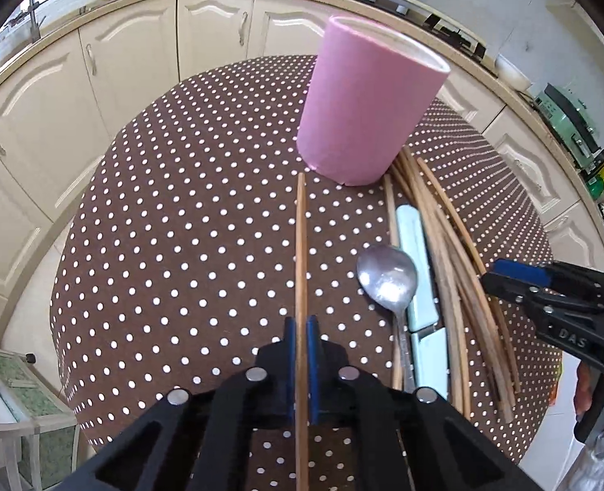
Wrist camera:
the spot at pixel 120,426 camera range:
8.0 cm
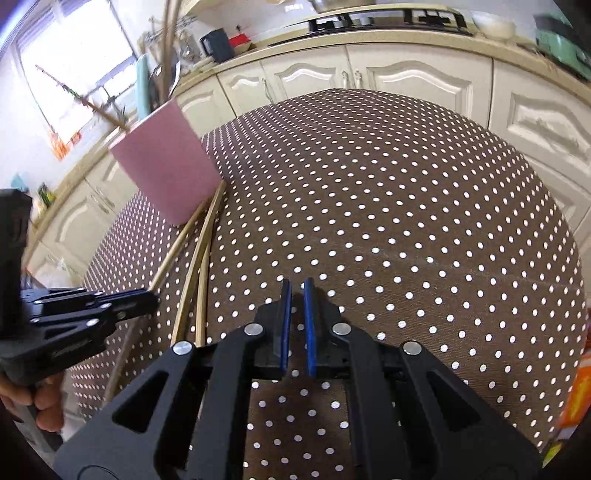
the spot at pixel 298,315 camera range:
12.0 cm
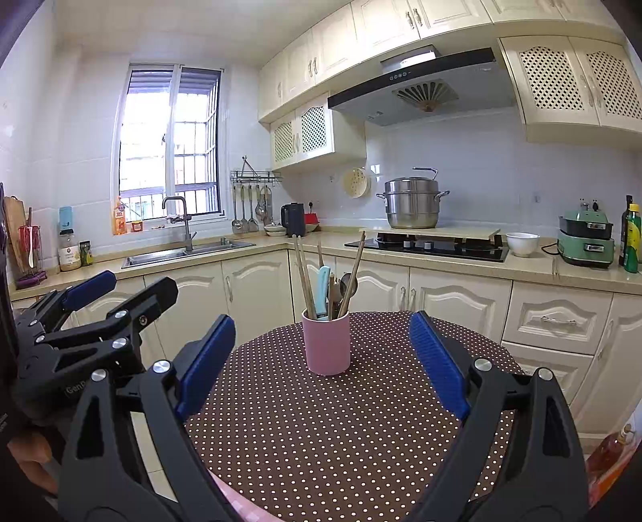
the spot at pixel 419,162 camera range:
133.5 cm
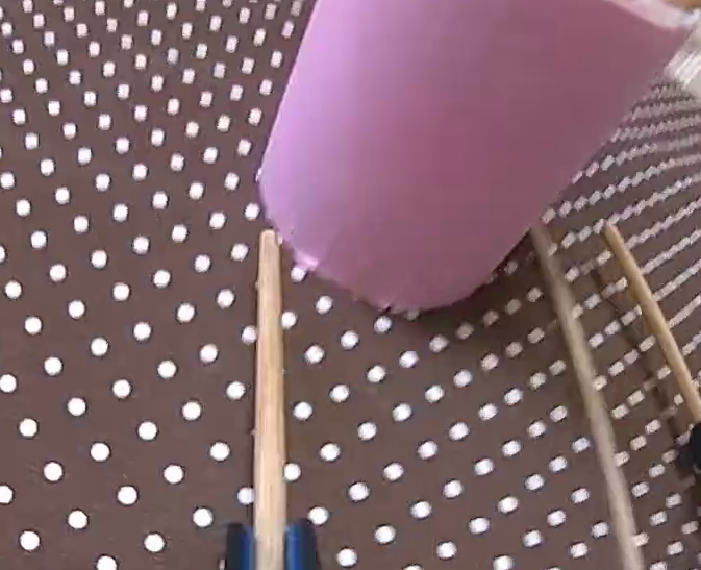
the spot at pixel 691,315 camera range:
23.0 cm
